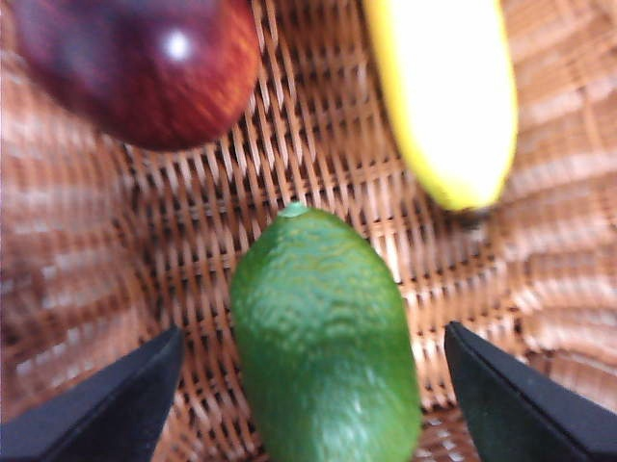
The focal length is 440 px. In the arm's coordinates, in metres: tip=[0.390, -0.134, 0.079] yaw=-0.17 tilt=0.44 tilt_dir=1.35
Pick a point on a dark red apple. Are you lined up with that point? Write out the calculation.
Dark red apple: at (145, 67)
Where the gripper would land: (319, 336)
Gap right in the image ≈ -0.045 m
Gap up in the image ≈ 0.070 m
Image right, in the arm's axes = (cos(yaw), sin(yaw)) = (cos(-0.17), sin(-0.17)) = (0.986, -0.169)
Image up, in the arm's axes = (-sin(yaw), cos(yaw)) = (0.169, 0.986)
Move = gap right × image right + gap up × image up = -0.045 × (0.986, -0.169) + 0.070 × (0.169, 0.986) = (-0.033, 0.077) m
New position = tip + move = (0.390, -0.134) + (-0.033, 0.077) = (0.357, -0.057) m
Length of the move = √((-0.033)² + 0.077²) = 0.084 m
Lined up (within 0.02 m)? 0.084 ≥ 0.02, so no
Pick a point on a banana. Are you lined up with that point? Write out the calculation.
Banana: at (448, 97)
Where the gripper would land: (319, 336)
Gap right in the image ≈ 0.041 m
Gap up in the image ≈ 0.071 m
Image right, in the arm's axes = (cos(yaw), sin(yaw)) = (cos(-0.17), sin(-0.17)) = (0.986, -0.169)
Image up, in the arm's axes = (-sin(yaw), cos(yaw)) = (0.169, 0.986)
Move = gap right × image right + gap up × image up = 0.041 × (0.986, -0.169) + 0.071 × (0.169, 0.986) = (0.052, 0.063) m
New position = tip + move = (0.390, -0.134) + (0.052, 0.063) = (0.442, -0.071) m
Length of the move = √(0.052² + 0.063²) = 0.082 m
Lined up (within 0.02 m)? 0.082 ≥ 0.02, so no
